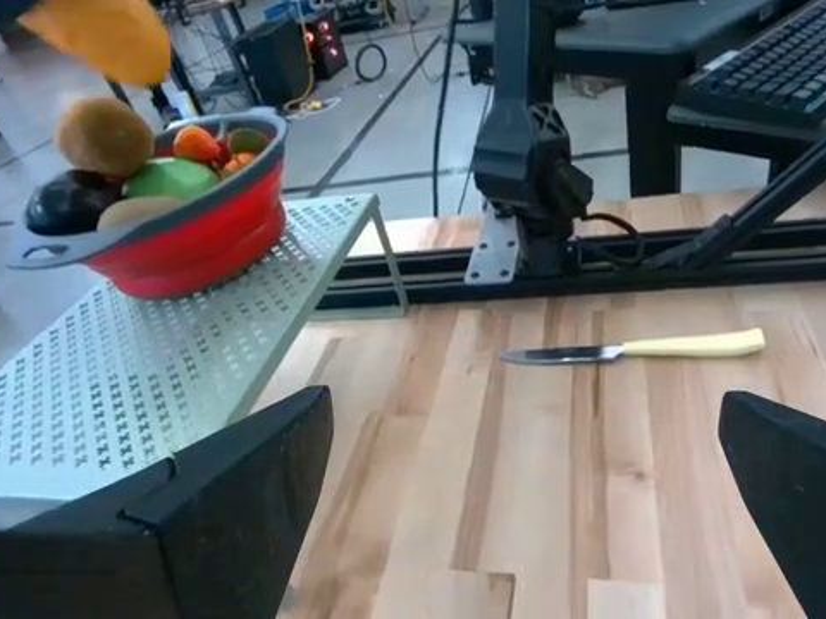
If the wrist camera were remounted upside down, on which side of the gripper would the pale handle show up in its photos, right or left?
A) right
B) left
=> B)
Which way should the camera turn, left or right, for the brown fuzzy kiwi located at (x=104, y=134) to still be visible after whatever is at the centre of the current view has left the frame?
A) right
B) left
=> B)
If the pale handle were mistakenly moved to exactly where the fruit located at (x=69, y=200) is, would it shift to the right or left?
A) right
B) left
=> B)
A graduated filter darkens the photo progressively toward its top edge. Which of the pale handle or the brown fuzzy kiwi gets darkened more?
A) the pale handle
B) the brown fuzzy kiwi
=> B)
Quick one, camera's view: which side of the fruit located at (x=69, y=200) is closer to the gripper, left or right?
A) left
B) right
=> B)
